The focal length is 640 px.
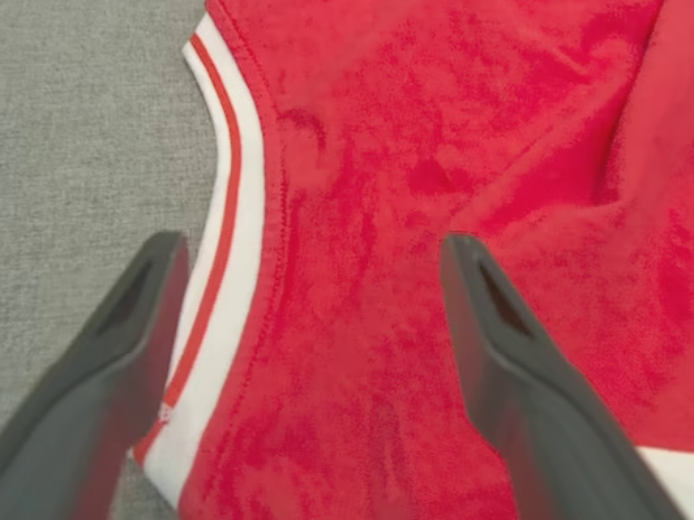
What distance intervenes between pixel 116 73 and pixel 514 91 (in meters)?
0.13

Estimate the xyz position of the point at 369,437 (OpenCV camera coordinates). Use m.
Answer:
(0.005, 0.040, 0.148)

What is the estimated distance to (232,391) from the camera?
0.15 m

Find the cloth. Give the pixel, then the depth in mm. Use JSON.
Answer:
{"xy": [633, 160], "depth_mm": 188}

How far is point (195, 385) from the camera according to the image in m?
0.15

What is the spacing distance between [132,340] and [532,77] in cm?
16.5

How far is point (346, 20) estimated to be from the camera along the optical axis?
0.22 metres

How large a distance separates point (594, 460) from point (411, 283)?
0.315 feet

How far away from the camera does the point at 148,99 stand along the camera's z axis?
20.2 centimetres

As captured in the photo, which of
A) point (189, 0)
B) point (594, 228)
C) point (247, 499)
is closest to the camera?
point (247, 499)

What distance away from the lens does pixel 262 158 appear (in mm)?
189

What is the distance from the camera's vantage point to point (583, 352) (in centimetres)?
16.6

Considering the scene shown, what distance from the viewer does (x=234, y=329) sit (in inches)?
6.18

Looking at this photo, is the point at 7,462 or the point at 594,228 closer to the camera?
the point at 7,462

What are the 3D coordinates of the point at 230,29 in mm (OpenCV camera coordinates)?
(-42, -83, 220)

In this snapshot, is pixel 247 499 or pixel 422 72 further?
pixel 422 72

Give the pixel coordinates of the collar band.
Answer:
(222,201)

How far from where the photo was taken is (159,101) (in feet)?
0.66
